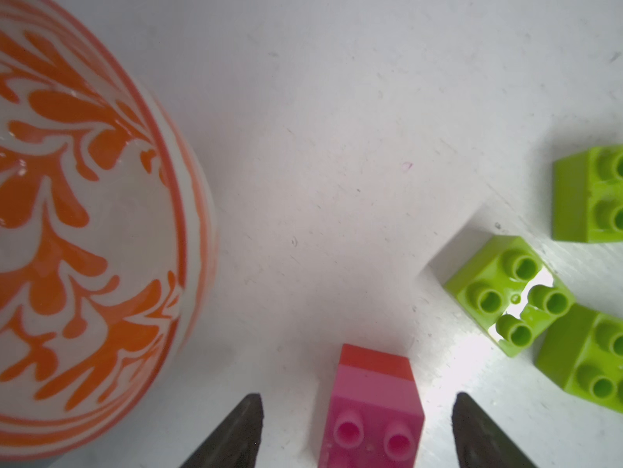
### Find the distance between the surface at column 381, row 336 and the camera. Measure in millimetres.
112 mm

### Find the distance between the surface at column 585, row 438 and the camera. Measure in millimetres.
95 mm

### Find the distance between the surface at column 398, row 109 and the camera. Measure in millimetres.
108 mm

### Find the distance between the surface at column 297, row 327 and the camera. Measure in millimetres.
120 mm

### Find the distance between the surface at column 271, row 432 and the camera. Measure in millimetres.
125 mm

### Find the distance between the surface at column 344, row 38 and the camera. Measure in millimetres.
111 mm

